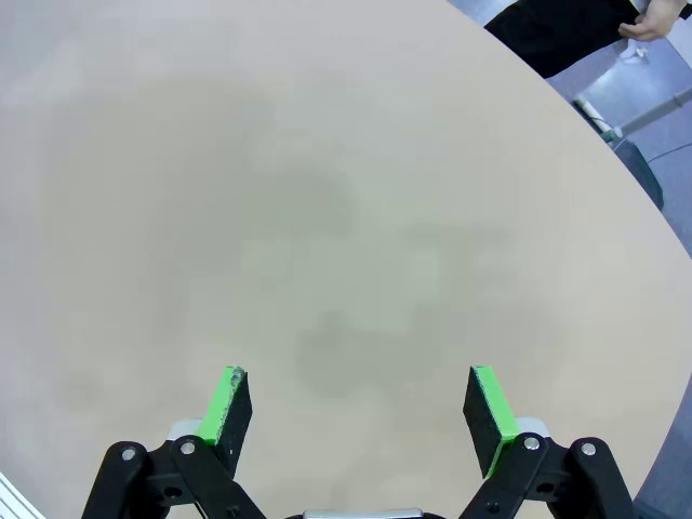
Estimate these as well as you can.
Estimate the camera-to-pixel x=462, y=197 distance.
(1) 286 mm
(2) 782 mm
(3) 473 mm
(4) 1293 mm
1
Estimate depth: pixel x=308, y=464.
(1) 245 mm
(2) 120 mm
1
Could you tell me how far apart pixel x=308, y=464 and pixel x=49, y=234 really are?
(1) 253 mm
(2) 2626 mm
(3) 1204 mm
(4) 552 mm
1
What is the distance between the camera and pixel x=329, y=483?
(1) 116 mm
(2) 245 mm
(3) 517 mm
2
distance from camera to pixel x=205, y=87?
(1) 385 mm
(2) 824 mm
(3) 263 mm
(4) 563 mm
3
